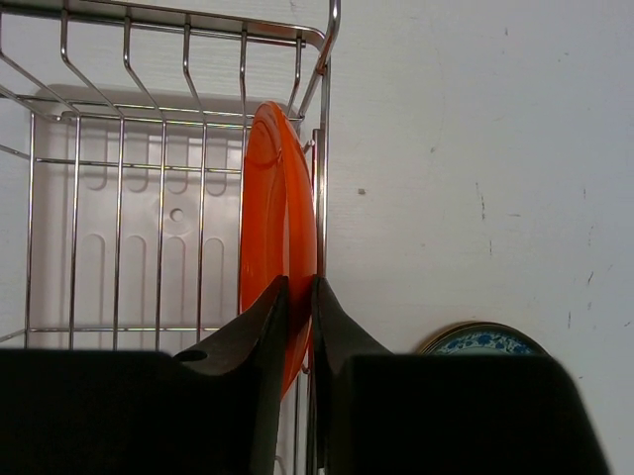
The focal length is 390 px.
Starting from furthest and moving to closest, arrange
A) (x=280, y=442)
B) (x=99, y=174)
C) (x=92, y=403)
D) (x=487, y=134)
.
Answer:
(x=487, y=134) → (x=280, y=442) → (x=99, y=174) → (x=92, y=403)

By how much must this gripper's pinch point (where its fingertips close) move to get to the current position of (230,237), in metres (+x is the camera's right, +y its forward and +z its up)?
(-0.059, 0.142, 0.021)

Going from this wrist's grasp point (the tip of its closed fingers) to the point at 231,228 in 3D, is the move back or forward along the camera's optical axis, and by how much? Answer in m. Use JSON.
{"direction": "forward", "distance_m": 0.142}

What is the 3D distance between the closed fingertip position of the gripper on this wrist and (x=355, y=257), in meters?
0.173

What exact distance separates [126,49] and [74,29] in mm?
167

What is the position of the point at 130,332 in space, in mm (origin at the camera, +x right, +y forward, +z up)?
(-135, 277, -64)

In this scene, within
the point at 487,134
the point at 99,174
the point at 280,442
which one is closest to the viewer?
the point at 99,174

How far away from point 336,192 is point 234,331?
23.5 cm

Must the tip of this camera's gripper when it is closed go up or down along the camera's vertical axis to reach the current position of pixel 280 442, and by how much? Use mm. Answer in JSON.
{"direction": "down", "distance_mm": 143}

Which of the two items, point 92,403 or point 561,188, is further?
point 561,188

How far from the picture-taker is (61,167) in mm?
270

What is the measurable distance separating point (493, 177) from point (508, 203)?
27 mm

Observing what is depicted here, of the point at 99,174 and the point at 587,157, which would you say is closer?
the point at 99,174

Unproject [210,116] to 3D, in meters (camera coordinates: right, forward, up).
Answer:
(-0.080, 0.289, 0.095)

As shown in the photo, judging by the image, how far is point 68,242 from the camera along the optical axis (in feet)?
0.890

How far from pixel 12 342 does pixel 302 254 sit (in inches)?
10.30

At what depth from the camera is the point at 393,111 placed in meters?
0.325

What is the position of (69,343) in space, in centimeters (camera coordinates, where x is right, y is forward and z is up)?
(-17.3, 26.8, -7.0)

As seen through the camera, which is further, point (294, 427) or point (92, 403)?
point (294, 427)

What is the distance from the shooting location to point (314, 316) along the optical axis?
0.350 feet

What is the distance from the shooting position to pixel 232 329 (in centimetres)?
9.4

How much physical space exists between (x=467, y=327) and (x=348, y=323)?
25.6 centimetres

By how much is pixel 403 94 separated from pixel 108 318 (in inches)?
11.42

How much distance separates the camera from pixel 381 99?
0.323 m

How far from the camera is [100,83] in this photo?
0.914ft

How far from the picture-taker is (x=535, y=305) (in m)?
0.347

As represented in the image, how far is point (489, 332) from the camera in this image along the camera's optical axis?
0.324m
